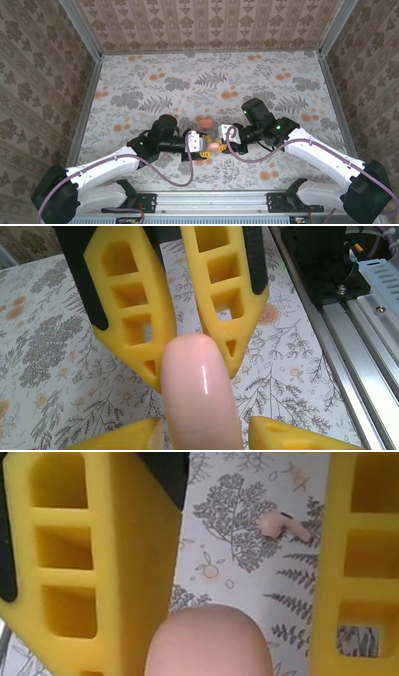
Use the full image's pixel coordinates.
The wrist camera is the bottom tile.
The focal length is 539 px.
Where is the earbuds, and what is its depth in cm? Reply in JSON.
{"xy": [284, 524], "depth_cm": 32.7}
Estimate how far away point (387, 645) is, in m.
0.09
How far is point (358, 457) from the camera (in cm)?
8.3
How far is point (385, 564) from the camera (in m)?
0.09
